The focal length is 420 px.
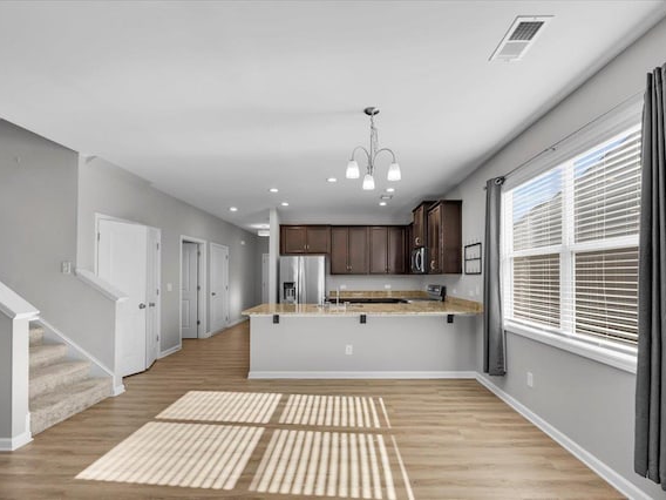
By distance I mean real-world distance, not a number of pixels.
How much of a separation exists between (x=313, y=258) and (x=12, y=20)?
6.19 metres

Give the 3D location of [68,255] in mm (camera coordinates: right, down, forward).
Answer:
(-2797, 56, 4535)

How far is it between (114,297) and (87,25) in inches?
121

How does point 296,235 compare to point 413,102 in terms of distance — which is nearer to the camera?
point 413,102

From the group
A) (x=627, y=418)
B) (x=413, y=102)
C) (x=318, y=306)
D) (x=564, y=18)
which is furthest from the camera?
(x=318, y=306)

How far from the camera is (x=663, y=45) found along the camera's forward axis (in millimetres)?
2088

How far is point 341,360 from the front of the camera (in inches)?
204

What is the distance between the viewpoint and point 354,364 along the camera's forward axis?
16.9 feet

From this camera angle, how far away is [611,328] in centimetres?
258

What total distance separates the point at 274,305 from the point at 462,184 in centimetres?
307

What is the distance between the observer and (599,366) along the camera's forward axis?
262 centimetres

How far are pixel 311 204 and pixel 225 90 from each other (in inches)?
183

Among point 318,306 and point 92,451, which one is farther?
point 318,306

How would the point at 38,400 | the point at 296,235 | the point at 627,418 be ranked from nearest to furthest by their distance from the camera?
the point at 627,418
the point at 38,400
the point at 296,235

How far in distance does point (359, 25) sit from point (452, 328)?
12.9 feet

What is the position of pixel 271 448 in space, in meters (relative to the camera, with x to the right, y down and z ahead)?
(-0.45, 1.46, 3.11)

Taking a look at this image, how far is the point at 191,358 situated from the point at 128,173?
282 centimetres

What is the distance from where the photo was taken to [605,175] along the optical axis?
8.66ft

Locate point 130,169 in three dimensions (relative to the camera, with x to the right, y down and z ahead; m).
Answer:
(-2.38, -0.95, 5.04)

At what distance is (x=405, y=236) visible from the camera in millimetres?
8407

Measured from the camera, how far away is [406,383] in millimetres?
4895

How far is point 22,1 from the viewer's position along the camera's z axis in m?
1.94
